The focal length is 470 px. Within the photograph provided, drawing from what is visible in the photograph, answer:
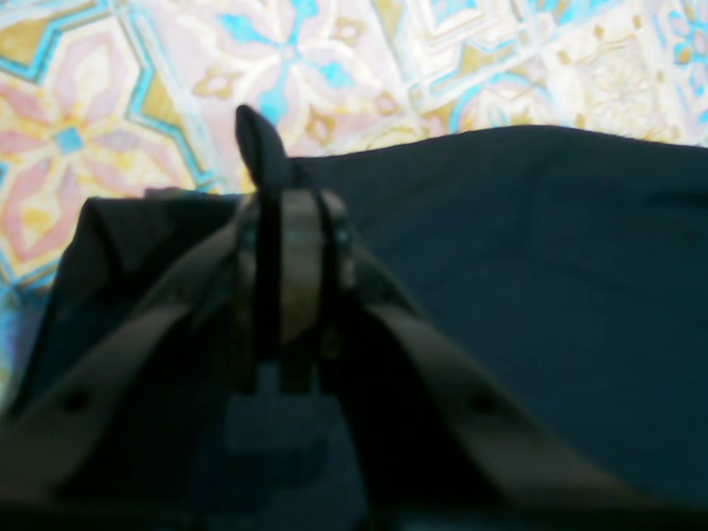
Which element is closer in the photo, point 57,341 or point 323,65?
point 57,341

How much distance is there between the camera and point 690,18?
31.2 cm

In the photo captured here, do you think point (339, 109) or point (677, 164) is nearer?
point (339, 109)

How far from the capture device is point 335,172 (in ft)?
0.59

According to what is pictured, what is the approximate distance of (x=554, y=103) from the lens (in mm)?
249

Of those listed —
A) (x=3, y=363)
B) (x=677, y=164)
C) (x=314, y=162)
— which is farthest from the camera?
(x=677, y=164)

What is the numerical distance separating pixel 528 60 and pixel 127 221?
205mm

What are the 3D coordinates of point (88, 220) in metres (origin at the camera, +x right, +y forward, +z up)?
(-0.083, 0.138, 0.014)

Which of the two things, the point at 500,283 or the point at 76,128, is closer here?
the point at 76,128

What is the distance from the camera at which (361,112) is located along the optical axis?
19.5cm

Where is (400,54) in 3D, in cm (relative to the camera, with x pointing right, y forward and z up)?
(1.9, 20.6, 9.1)

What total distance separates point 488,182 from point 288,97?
0.298ft

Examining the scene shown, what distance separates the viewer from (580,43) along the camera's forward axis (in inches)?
10.29

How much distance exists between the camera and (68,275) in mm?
133

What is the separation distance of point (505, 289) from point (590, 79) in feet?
0.44

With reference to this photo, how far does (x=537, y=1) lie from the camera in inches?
9.72

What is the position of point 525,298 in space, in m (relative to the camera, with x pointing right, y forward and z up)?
(0.073, 0.217, -0.014)

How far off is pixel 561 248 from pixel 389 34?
0.12m

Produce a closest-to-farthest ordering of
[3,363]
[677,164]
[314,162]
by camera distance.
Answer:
[3,363], [314,162], [677,164]

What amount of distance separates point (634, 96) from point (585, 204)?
9.0 cm

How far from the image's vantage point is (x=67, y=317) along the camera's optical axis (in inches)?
5.17

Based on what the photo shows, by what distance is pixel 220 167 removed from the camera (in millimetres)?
165

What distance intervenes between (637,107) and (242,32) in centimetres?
22.4
